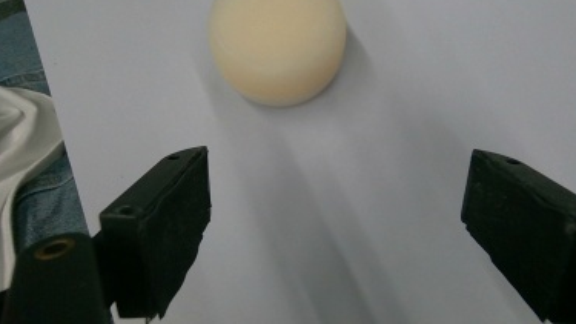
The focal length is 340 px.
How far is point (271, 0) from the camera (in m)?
0.15
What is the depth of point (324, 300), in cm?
14.7
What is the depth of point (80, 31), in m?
0.20
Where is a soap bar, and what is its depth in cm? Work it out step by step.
Position in the image: (278, 25)
Endpoints: (209, 35), (344, 35)
Apparent span = 344 - 209 = 135 px
Physical span ≈ 6.3 cm
Depth = focal length · physical span / apparent span = 340 · 6.3 / 135 = 15.9 cm
